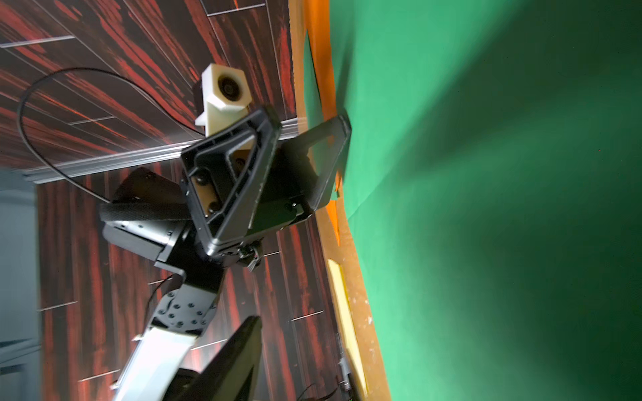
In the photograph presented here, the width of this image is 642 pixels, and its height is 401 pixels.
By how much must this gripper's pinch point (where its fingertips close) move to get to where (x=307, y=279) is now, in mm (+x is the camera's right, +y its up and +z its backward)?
(-63, -224, -728)

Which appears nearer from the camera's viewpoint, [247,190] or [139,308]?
[247,190]

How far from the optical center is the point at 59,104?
0.534 m

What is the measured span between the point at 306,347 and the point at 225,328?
29.0 centimetres

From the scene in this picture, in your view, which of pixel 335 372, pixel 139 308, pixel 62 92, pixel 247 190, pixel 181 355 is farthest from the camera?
pixel 139 308

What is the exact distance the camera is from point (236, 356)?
0.242 ft

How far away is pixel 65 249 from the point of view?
2.549ft

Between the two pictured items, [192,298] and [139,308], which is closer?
[192,298]

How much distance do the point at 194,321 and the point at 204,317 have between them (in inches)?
0.58

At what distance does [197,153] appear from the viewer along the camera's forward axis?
0.479ft

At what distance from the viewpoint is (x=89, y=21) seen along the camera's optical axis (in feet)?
1.258

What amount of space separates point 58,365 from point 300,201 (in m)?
1.109

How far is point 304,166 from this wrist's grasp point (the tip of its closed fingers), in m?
0.125

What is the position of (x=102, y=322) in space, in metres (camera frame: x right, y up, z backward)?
(-0.746, -0.386, -0.754)

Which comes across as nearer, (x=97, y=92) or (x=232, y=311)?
(x=97, y=92)

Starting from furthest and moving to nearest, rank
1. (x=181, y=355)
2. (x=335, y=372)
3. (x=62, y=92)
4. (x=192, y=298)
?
(x=62, y=92) > (x=181, y=355) > (x=192, y=298) > (x=335, y=372)

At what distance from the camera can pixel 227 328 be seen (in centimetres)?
77.9

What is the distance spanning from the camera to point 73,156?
737mm

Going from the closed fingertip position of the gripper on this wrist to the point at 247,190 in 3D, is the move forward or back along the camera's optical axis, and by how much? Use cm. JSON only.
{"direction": "forward", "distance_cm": 3.4}

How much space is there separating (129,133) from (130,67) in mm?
282

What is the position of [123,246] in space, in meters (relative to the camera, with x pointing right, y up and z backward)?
(-0.198, -0.043, -0.221)

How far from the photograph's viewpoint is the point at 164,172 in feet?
2.708

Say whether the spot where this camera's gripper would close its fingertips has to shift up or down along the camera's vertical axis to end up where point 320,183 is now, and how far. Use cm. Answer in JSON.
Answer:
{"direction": "up", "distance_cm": 6.3}

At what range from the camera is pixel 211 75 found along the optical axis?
7.20 inches

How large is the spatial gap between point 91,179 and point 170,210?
3.069 ft

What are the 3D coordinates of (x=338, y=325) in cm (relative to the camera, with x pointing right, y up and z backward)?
(4.5, -39.0, -74.1)

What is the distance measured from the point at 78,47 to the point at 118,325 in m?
0.779
